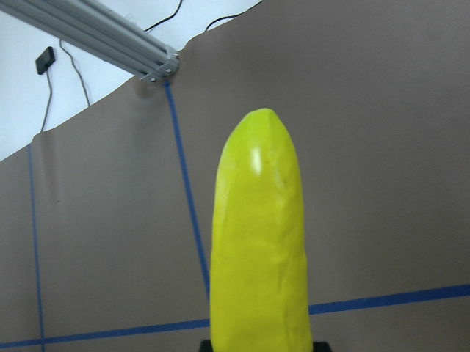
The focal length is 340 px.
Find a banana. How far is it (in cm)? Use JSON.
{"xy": [258, 262], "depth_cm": 12.6}
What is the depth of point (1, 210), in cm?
75.4
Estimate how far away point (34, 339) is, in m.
0.637
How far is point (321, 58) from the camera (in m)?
0.409
